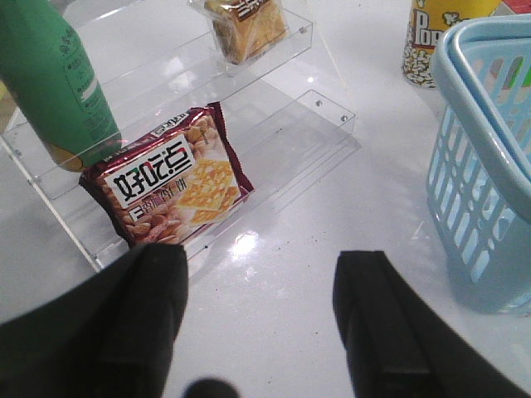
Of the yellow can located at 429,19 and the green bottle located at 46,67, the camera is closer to the green bottle.
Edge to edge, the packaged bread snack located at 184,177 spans 137 mm.
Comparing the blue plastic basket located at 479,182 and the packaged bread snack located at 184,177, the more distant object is the packaged bread snack.
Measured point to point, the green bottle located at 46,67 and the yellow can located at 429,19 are 442 mm apart.
